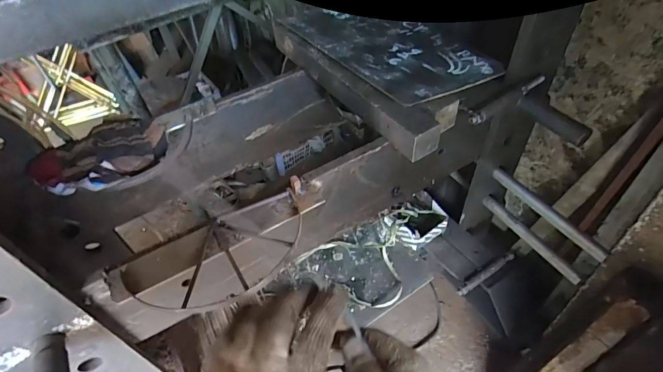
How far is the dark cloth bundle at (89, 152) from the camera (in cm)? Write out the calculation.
Edge pixels: (29, 163), (167, 143)
True span ≈ 22.0 cm
Apparent span = √((167 − 29)² + (163 − 143)²) = 139 px
Focal length ≈ 390 px
Distance from the camera = focal length × true span ÷ apparent span = 390 × 22.0 ÷ 139 = 61.7 cm
